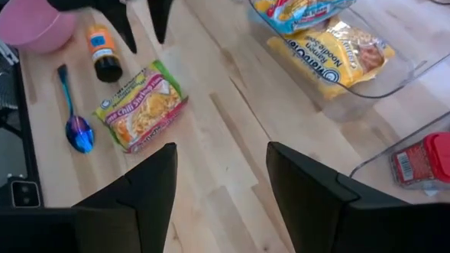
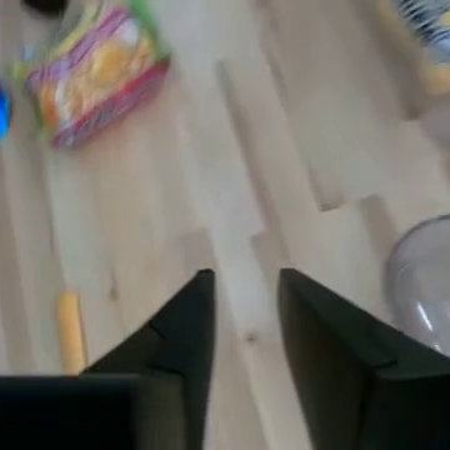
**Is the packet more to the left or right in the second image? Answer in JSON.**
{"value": "left"}

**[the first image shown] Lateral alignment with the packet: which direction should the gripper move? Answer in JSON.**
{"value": "left"}

